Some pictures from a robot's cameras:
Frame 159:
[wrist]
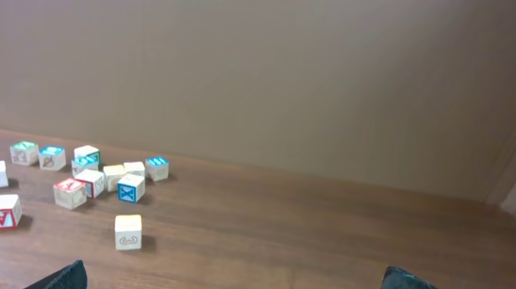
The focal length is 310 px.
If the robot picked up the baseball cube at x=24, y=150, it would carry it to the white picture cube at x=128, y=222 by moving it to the right in the frame.
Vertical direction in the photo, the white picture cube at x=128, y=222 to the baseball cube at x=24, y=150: up.
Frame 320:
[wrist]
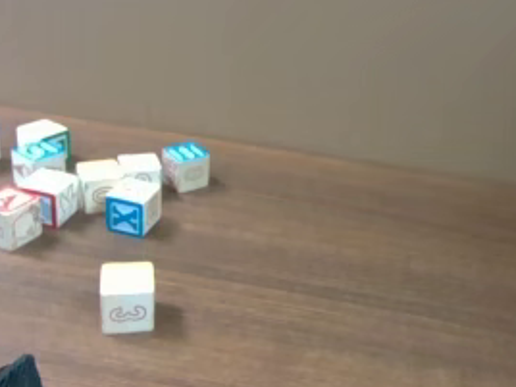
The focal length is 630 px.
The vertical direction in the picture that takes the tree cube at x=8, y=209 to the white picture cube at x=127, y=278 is down.
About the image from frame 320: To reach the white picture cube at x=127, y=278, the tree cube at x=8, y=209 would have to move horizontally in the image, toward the right.
